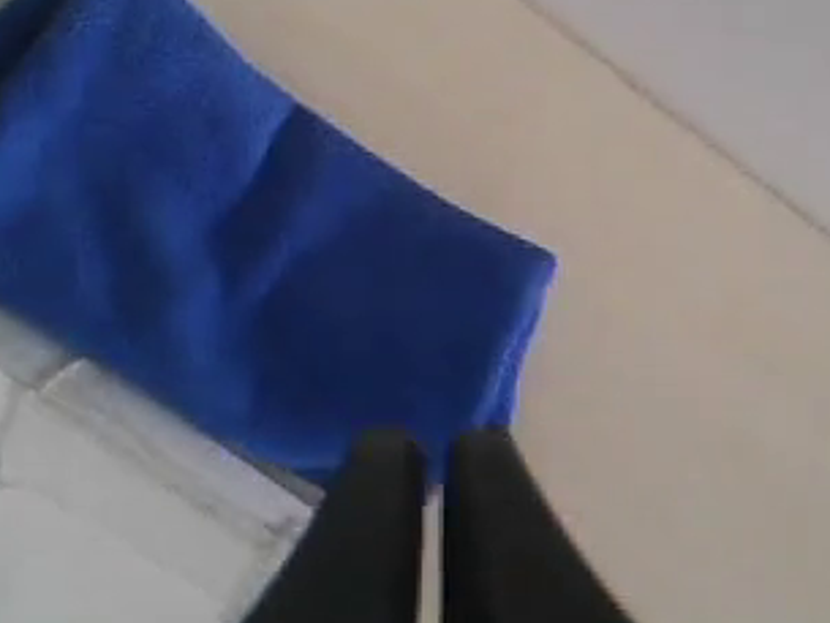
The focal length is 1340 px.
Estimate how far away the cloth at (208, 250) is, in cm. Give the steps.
Actual size ≈ 8.0 cm
Opposite edges: (116, 373), (312, 112)
Apparent size = √((312 - 116)² + (373 - 112)²) = 326 px
Depth = focal length · actual size / apparent size = 1340 · 8.0 / 326 = 32.9 cm
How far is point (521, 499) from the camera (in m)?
0.10
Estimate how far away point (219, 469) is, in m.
0.33
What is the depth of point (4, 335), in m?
0.32
